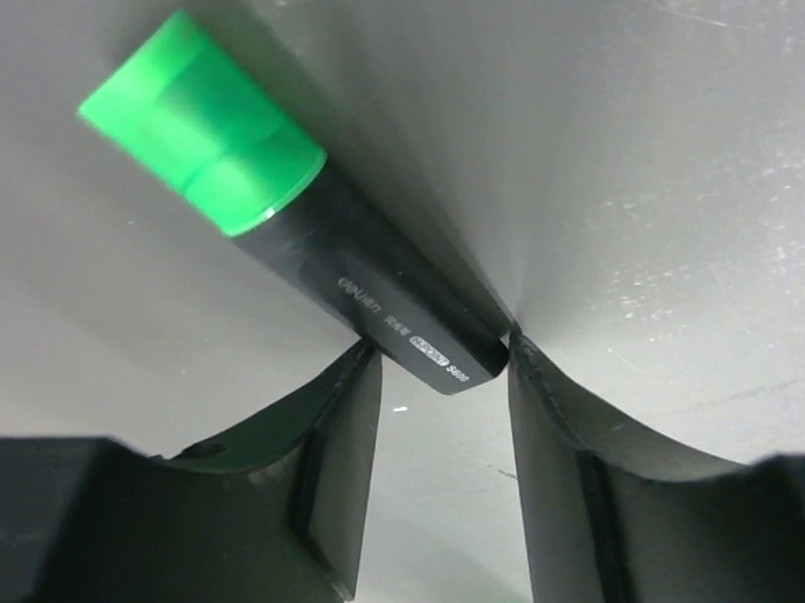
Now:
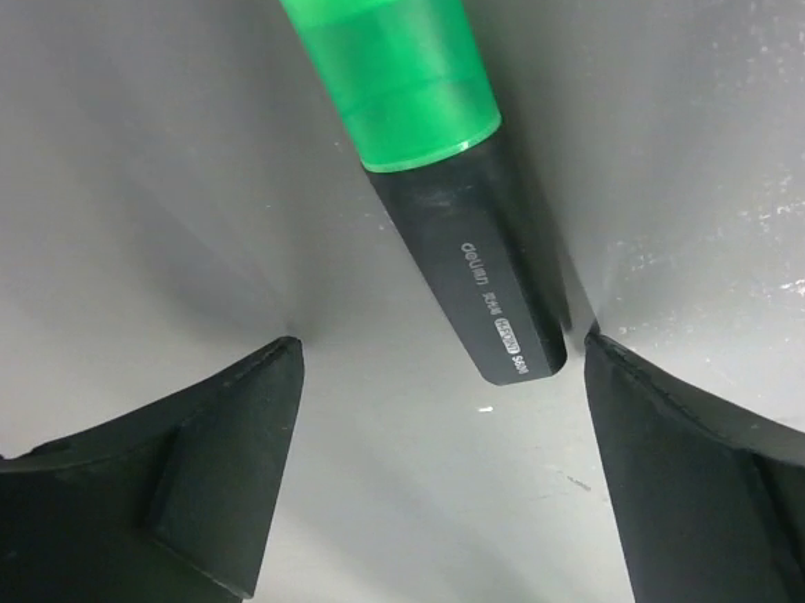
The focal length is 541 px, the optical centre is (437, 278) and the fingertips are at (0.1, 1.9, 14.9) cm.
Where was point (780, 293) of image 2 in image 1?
[666, 280]
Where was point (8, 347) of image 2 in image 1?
out of view
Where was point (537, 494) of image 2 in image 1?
[477, 488]
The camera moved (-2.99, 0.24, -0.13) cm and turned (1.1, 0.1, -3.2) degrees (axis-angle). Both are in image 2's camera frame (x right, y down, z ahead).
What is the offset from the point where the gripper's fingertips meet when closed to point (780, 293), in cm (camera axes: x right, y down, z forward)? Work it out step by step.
Match in image 1: (666, 280)
Lens distortion: small
With the camera's turn undone = (666, 280) rotated by (-1.1, -0.1, 3.2) degrees = (664, 303)
Parallax in x = 664 - 780 = -116 px
Pixels from centre = 664 - 437 = 227 px
Depth = (focal length · move right - pixels from centre · move ahead) / parallax = (541 · (-2.99) - 227 · (-0.13)) / (-116) = (-1617.59 - (-29.51)) / (-116) = -1588.08 / (-116) = 13.7 cm
Right of the camera = (x - centre x) · depth / focal length = (780 - 437) · 13.7 / 541 = 8.7 cm
Down from the camera = (y - centre y) · depth / focal length = (293 - 278) · 13.7 / 541 = 0.4 cm
Offset = (right, down, depth) - fingertips = (8.7, 0.4, 13.7) - (0.1, 1.9, 14.9) = (8.6, -1.5, -1.2) cm
Between the fingers? no
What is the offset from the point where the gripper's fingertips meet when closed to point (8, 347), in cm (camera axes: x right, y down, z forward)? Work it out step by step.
Match in image 1: out of view, so can't triangulate
Depth by eye ≈ 16.1 cm
Right of the camera ≈ -13.0 cm
Down from the camera ≈ 2.1 cm
Offset = (right, down, depth) - fingertips = (-13.0, 2.1, 16.1) - (0.1, 1.9, 14.9) = (-13.1, 0.2, 1.2) cm
Between the fingers? no
